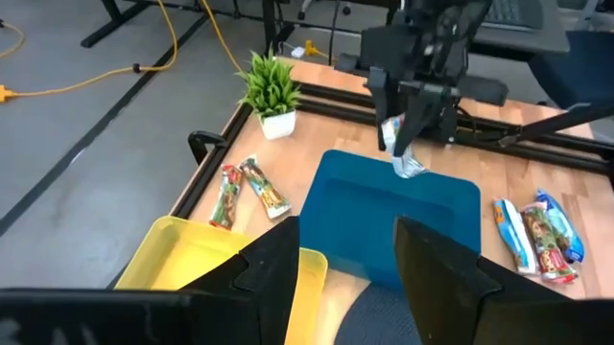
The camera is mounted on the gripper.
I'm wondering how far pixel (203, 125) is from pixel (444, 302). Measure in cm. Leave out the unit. 198.1
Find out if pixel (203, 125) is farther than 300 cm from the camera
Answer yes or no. No
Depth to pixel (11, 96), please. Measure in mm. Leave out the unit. 2032
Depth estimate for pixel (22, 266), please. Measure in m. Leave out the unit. 1.351
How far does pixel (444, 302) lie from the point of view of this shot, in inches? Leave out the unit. 2.8
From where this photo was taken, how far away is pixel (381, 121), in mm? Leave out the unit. 362
